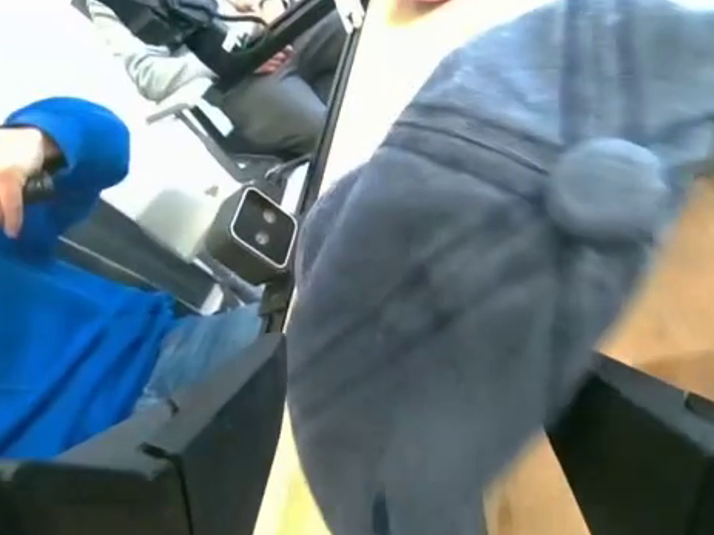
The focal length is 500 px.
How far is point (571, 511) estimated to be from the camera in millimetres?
146

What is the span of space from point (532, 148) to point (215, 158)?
1576 mm

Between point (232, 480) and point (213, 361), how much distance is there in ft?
2.049

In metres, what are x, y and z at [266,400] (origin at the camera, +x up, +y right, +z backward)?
(-0.023, -0.016, -0.088)

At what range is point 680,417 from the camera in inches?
2.65

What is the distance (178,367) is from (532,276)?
2.245ft

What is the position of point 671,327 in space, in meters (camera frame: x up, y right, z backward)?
(-0.019, 0.101, -0.157)

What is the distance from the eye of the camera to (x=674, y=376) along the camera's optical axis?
0.148 m

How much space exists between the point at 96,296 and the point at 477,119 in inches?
28.75

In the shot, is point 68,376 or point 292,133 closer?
point 68,376

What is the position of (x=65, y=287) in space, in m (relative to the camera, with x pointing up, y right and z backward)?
(-0.027, -0.394, -0.678)

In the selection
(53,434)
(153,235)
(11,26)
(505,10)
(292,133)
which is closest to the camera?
(505,10)

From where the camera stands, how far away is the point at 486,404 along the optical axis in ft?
0.270

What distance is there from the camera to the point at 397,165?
91 millimetres

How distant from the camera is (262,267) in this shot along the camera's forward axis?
0.305 metres

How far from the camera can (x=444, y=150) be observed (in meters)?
0.088

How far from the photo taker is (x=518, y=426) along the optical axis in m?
0.082

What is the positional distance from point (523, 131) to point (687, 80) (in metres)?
0.032

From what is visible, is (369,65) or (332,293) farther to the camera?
(369,65)

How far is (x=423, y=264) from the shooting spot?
0.086 meters

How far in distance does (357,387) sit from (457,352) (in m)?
0.020

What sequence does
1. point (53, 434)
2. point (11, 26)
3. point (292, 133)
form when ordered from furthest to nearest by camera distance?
point (11, 26)
point (292, 133)
point (53, 434)

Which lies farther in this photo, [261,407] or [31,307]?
[31,307]
